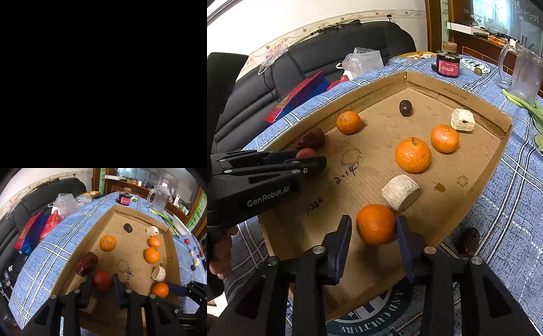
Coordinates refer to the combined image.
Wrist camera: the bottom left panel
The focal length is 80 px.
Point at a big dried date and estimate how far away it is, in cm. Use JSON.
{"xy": [86, 264], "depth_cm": 12.1}
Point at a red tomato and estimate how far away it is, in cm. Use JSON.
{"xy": [102, 281], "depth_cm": 10.3}
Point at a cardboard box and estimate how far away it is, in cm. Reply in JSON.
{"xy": [96, 230], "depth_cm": 16.3}
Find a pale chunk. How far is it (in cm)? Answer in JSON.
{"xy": [158, 274], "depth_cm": 11.7}
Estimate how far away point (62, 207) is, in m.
0.480
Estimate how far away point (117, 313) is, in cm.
10.1
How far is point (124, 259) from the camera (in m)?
0.153
